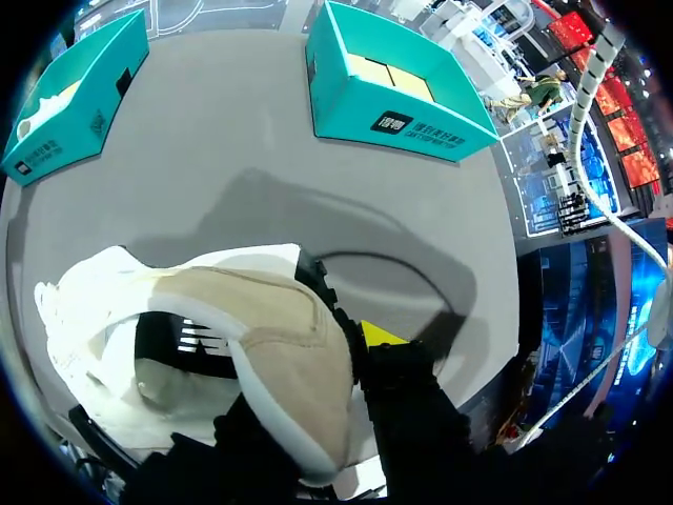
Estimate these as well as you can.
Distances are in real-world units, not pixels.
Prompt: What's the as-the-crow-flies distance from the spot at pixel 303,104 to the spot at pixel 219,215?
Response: 24.2 cm

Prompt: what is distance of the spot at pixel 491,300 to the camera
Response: 46.4 cm

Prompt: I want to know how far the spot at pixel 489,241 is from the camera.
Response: 49.1 cm

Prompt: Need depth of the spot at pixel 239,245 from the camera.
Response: 27.1 cm

